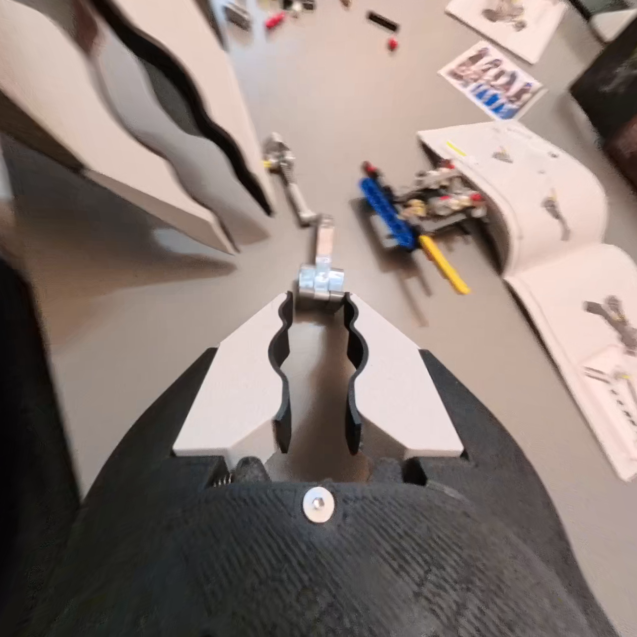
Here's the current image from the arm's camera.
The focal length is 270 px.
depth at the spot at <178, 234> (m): 0.16
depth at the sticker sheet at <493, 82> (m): 0.25
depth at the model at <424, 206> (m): 0.18
